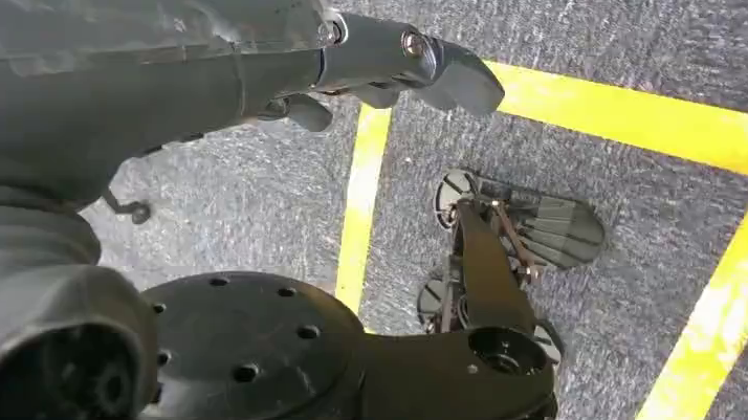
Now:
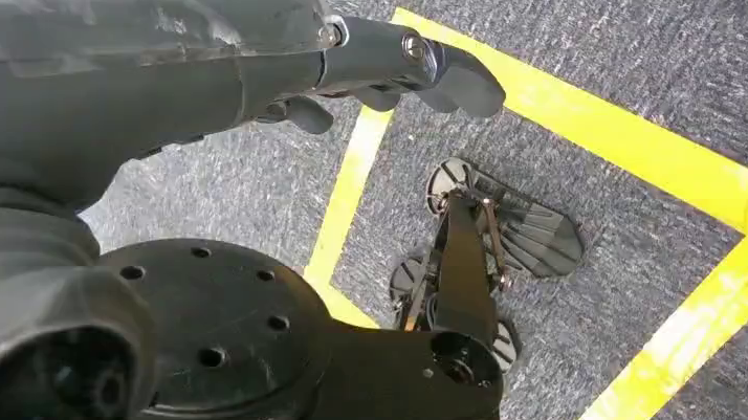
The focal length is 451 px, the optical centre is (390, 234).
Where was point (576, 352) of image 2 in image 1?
[622, 338]
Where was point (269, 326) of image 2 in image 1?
[299, 336]
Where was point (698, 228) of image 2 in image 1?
[714, 185]
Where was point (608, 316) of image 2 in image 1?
[645, 294]
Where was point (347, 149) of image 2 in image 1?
[348, 185]
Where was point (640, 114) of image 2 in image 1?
[627, 86]
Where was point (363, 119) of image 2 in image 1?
[358, 152]
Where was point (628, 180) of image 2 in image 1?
[631, 153]
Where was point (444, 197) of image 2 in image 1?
[453, 208]
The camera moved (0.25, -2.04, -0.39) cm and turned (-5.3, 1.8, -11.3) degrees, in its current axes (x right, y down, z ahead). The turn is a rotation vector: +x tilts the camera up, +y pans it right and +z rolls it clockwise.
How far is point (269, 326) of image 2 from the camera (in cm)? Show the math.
Same point in image 1: (299, 336)
Lens distortion: small
Corrected for the turn = (299, 336) rotated by (5.3, -1.8, 11.3) degrees = (272, 273)
Disparity in y = 273 - 326 = -53 px
Pixels from centre = 273 - 234 = 39 px
Depth = (focal length × move down - pixels from centre × move ahead) / disparity = (451 × (-2.04) - 39 × (-0.39)) / (-53) = (-920.04 - (-15.21)) / (-53) = -904.83 / (-53) = 17.1 cm
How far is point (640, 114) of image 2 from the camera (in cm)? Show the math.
Same point in image 1: (627, 86)
Lens distortion: small
Corrected for the turn = (627, 86) rotated by (5.3, -1.8, 11.3) degrees = (645, 91)
Disparity in y = 91 - 114 = -23 px
Pixels from centre = 91 - 234 = -143 px
Depth = (focal length × move down - pixels from centre × move ahead) / disparity = (451 × (-2.04) - (-143) × (-0.39)) / (-23) = (-920.04 - 55.77) / (-23) = -975.81 / (-23) = 42.4 cm
